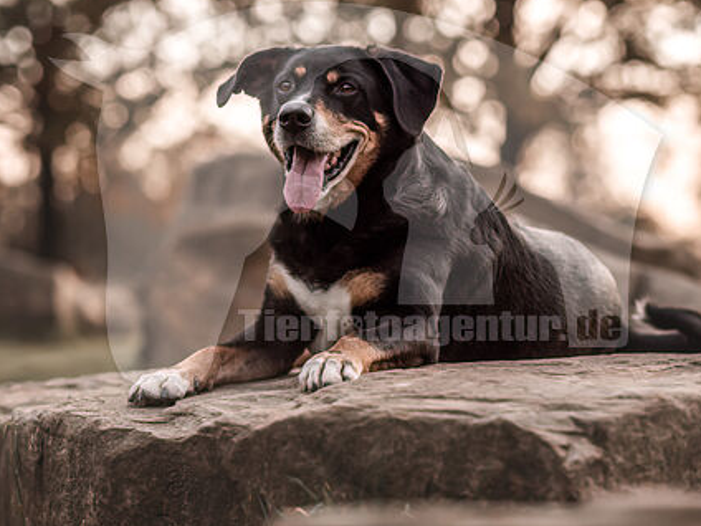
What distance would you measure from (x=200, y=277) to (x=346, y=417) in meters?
7.01

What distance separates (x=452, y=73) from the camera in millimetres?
4709

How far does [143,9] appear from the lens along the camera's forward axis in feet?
35.7

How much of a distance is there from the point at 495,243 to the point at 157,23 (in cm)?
677

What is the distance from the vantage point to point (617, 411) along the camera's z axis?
271 centimetres

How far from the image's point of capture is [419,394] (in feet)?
9.56

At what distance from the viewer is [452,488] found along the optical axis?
268cm

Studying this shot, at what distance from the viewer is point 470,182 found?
380 cm

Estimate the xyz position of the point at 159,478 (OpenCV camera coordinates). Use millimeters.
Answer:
(-696, 786, 3120)

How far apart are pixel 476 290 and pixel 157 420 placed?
143cm

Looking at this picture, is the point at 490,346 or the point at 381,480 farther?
the point at 490,346

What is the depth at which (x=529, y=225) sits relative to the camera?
4539mm

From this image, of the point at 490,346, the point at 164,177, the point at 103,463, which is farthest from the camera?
the point at 164,177

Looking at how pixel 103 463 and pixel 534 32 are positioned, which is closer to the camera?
pixel 103 463

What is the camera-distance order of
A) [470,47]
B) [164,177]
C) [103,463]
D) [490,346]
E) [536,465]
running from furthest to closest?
[164,177] > [470,47] > [490,346] > [103,463] > [536,465]

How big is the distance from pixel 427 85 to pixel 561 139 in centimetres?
186

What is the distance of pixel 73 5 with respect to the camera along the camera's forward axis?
517 inches

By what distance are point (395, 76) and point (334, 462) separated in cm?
158

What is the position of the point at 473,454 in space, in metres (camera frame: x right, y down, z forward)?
(0.38, 0.59, 2.65)

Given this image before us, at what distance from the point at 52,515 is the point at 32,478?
22 cm

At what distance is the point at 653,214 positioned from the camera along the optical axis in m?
7.19

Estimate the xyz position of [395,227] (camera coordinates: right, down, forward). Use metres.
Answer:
(0.19, -0.15, 3.52)

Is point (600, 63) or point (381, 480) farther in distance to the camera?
point (600, 63)
